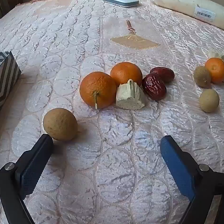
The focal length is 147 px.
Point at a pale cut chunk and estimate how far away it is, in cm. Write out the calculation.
Location: (130, 96)
Edge pixels: (116, 93), (144, 95)
Size in pixels = sqrt((144 - 116)^2 + (95 - 93)^2) = 28 px
Real size ≈ 2.4 cm
Depth = focal length * real size / size in pixels = 147 * 2.4 / 28 = 12.6 cm
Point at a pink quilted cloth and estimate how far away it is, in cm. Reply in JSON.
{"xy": [108, 182], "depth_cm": 9.8}
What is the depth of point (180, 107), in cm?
13.7
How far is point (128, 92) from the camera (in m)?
0.118
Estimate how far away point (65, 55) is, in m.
0.188
